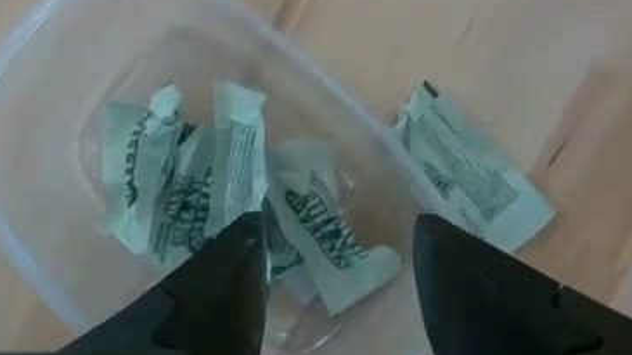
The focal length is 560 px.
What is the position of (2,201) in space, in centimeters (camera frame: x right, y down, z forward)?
(-11.6, 0.9, 20.1)

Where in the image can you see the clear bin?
(28,109)

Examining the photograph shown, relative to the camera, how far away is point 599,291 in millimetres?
192

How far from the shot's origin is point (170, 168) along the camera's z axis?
0.580 feet

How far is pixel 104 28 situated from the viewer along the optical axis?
19.5 cm

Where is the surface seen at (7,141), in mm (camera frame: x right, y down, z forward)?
(-113, -13, 200)

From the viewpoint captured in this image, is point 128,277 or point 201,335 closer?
point 201,335

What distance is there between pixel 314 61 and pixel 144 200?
0.240 ft

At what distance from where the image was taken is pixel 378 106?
19.2 centimetres

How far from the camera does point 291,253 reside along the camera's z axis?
19.3 centimetres

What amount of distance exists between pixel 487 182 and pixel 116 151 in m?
0.12

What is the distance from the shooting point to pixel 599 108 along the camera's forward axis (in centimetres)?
18.8

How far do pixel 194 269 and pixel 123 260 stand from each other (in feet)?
0.43

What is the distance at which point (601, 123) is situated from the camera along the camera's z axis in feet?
0.62

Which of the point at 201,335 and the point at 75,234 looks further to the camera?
the point at 75,234

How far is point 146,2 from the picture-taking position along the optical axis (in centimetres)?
19.3

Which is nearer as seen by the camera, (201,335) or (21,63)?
(201,335)

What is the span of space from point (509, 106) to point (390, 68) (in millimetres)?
42
